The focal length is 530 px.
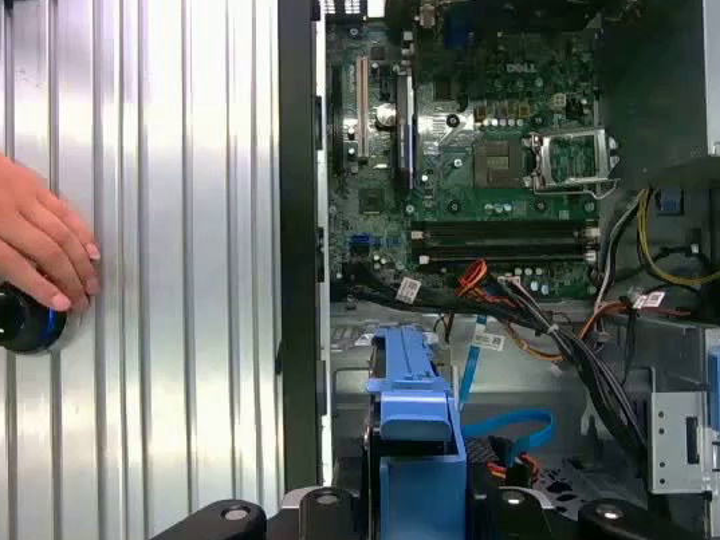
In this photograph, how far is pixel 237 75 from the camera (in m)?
0.478

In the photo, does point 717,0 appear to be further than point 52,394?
No

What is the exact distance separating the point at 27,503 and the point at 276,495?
22.2 centimetres

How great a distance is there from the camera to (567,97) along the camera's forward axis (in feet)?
1.491

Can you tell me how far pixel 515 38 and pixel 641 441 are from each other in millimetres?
338

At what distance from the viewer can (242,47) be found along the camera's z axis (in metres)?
0.478

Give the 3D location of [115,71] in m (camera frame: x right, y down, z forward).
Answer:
(-0.220, -0.179, 0.479)

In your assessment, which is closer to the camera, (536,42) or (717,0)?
(717,0)

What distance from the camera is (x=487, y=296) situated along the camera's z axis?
40.7 cm

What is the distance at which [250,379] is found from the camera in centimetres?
47.7

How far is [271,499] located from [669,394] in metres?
0.337

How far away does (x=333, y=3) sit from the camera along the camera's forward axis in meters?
0.426

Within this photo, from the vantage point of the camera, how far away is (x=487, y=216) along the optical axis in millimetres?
457

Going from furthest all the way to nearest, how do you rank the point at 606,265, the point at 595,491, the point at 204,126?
the point at 204,126 → the point at 606,265 → the point at 595,491

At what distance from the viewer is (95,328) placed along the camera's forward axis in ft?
1.577

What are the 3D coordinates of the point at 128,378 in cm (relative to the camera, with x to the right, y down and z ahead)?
(-20.6, 9.7, 48.0)

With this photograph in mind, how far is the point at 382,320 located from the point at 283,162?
0.681ft

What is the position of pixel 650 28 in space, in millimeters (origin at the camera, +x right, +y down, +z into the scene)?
(213, -177, 377)

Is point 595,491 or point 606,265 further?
point 606,265

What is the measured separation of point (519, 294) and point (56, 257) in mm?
375

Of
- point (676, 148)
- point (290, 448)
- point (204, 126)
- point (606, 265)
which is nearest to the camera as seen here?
point (290, 448)

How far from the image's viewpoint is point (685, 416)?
0.311m
